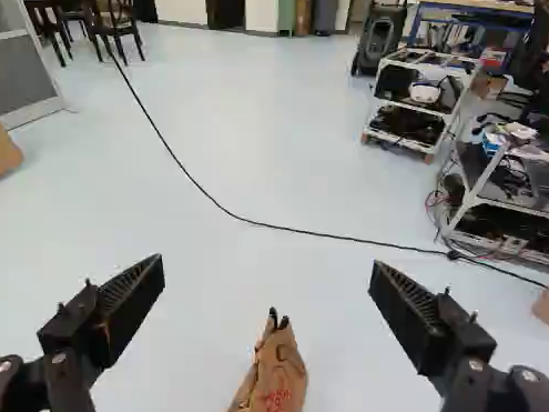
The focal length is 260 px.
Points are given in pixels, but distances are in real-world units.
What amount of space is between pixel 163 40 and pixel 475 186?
20.394 ft

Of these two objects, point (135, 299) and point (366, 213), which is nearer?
point (135, 299)

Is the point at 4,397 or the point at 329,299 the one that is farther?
the point at 329,299

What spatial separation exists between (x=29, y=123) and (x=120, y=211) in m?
1.686

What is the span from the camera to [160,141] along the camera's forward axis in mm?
2076

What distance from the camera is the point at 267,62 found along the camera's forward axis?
4205 mm

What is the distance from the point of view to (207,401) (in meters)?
0.824

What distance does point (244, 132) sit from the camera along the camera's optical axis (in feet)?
7.473

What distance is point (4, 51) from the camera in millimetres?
1794

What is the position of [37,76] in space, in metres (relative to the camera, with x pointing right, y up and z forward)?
(-1.978, 1.080, 2.084)

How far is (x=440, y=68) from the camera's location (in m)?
1.696

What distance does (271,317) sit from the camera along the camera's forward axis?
693 mm

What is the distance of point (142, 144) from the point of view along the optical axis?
2.027 metres

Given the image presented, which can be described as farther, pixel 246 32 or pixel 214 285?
pixel 246 32

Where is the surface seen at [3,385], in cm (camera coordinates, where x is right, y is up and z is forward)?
(-9.6, -6.4, 8.7)

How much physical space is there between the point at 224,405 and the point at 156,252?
72.4 centimetres

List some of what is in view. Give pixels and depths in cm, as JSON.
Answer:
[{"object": "floor", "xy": [168, 317], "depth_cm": 102.5}, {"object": "brown paper grocery bag", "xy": [270, 404], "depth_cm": 65.0}]

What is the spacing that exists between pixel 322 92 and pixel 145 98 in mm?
2001
